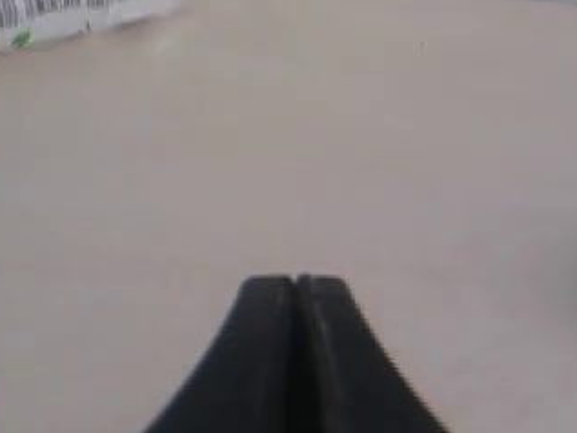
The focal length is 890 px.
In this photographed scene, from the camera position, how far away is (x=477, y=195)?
51.8cm

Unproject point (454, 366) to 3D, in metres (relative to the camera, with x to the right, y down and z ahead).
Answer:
(0.078, 0.069, 0.433)

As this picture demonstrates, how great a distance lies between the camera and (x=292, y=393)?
10.0 cm

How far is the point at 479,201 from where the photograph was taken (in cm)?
51.5

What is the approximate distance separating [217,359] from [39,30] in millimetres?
412

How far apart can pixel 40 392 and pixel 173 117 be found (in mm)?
179

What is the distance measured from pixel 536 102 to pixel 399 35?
103mm

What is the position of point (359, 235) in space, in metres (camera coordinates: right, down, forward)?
(0.037, 0.010, 0.473)

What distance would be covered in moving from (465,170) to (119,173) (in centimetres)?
20.4

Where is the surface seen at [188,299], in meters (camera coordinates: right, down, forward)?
(-0.046, 0.037, 0.417)

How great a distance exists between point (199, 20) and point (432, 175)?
178 mm

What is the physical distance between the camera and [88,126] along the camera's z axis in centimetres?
47.3

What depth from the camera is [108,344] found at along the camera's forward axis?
0.391m

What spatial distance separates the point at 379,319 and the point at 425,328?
0.023 m

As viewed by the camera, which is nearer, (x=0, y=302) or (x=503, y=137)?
(x=0, y=302)

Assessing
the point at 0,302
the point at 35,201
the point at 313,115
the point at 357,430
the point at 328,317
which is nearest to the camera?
the point at 357,430

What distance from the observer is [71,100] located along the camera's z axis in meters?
0.483

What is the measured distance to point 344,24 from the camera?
0.603 meters

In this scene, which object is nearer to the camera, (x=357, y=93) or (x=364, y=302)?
(x=364, y=302)

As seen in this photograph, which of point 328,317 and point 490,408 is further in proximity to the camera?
point 490,408

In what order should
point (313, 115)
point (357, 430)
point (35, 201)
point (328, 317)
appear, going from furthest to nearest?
point (313, 115) → point (35, 201) → point (328, 317) → point (357, 430)

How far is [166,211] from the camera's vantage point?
0.448 meters

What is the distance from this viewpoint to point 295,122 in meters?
0.519
